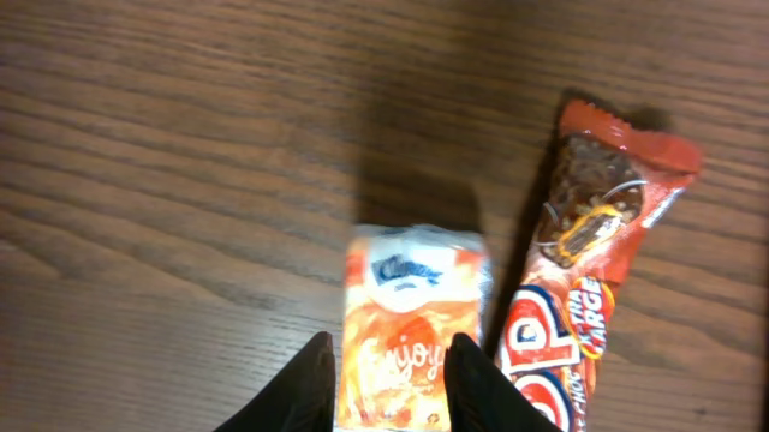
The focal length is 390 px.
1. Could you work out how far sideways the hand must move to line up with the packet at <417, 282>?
right: 11 millimetres
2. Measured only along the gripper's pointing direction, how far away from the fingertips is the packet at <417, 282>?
approximately 42 millimetres
